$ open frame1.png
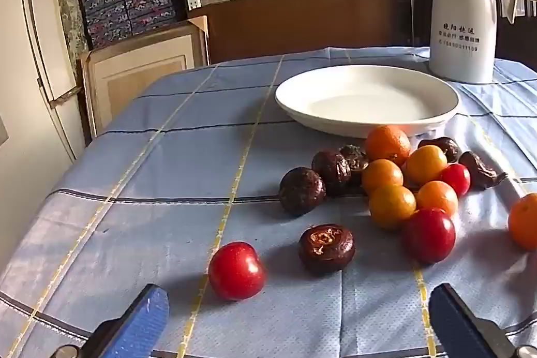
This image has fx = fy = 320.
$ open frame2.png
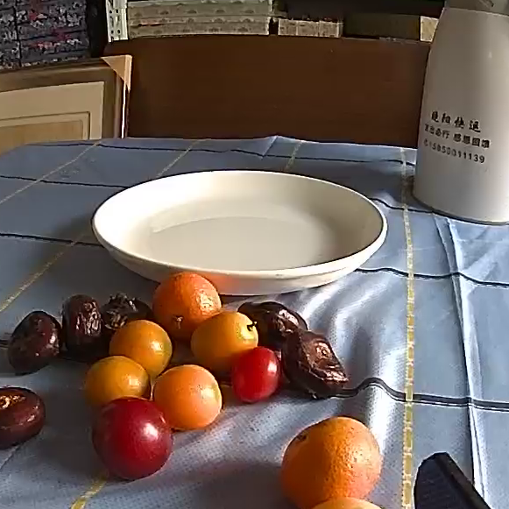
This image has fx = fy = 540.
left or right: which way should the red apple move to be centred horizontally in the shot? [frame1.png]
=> Left.
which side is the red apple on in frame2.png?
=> Left.
